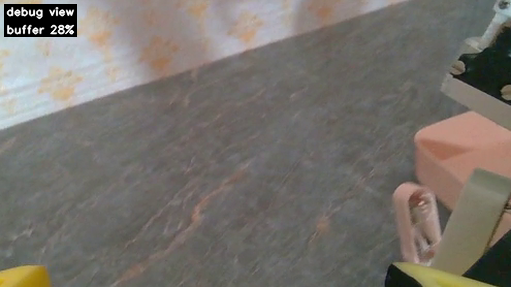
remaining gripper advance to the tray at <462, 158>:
27.1 centimetres.
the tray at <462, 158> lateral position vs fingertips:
23.6 centimetres to the right.
